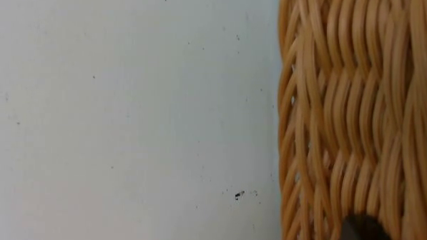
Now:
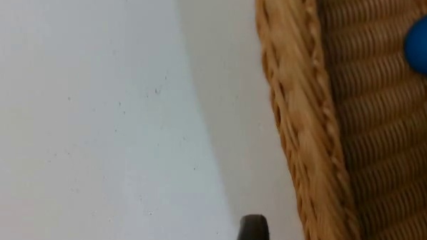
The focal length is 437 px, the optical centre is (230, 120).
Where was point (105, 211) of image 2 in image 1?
out of view
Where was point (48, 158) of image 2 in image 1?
out of view
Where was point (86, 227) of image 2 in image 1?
out of view
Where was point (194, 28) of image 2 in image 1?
out of view
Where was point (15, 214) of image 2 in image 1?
out of view
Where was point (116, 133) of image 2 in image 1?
out of view
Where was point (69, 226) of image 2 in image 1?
out of view
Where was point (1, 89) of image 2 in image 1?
out of view
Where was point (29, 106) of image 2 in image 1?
out of view
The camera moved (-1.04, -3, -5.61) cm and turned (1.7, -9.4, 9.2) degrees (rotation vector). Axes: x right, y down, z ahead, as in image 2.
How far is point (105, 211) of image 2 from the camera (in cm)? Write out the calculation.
Same point in image 1: out of view, so can't triangulate
Depth ≈ 23.7 cm
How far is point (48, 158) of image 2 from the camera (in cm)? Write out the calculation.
Same point in image 1: out of view, so can't triangulate
Depth ≈ 22.3 cm
